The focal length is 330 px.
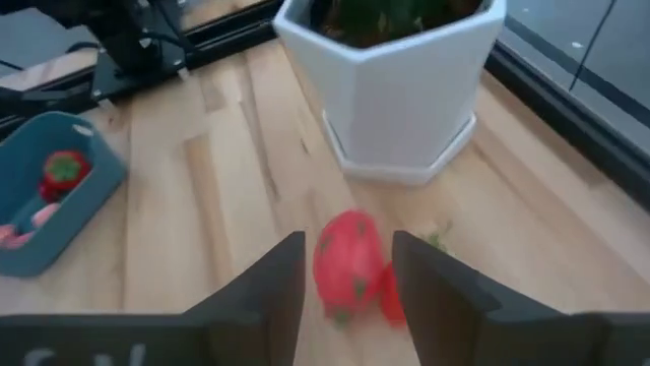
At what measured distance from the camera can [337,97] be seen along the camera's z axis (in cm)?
21.7

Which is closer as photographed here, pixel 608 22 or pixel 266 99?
pixel 266 99

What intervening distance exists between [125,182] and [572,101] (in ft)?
1.399

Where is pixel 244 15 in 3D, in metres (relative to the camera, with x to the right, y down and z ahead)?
(-0.110, -0.237, 0.461)

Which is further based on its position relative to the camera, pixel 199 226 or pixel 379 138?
pixel 199 226

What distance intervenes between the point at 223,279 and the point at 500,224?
0.215m

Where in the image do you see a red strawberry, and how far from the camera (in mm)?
(347, 266), 203 mm

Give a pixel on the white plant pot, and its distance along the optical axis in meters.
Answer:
[401,97], 0.195 meters

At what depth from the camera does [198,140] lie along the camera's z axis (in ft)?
1.184

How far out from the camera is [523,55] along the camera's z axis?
1.026 feet

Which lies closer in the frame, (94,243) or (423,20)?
(423,20)

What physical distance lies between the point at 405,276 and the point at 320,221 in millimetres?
183

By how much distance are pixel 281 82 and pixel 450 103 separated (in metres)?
0.235

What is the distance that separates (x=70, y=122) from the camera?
1.107ft

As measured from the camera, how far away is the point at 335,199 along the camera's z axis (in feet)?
0.930

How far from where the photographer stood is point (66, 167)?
326mm

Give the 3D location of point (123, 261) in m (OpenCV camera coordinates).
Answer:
(-0.176, 0.068, 0.289)

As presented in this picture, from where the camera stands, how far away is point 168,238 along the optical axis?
29.4cm

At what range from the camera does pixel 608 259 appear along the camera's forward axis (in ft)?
0.707
